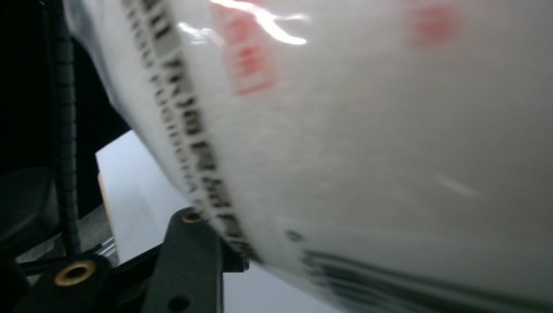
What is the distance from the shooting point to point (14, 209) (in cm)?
20.1

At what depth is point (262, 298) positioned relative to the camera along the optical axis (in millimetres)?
181

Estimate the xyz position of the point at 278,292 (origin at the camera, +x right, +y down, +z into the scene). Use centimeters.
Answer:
(0.2, 8.7, 17.9)

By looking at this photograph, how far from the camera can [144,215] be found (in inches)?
10.47

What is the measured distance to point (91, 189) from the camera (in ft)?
3.693

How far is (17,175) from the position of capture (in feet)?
0.744

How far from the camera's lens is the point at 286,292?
0.178 metres

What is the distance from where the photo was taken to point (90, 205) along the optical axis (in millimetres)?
1186

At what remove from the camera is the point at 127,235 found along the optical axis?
0.843 feet

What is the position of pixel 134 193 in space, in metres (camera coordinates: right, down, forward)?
(-0.145, 0.039, 0.291)

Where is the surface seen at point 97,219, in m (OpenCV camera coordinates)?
(-0.786, 0.280, 1.238)

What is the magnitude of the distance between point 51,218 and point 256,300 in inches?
6.23

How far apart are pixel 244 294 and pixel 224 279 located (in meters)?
0.019

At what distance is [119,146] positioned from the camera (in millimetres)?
359
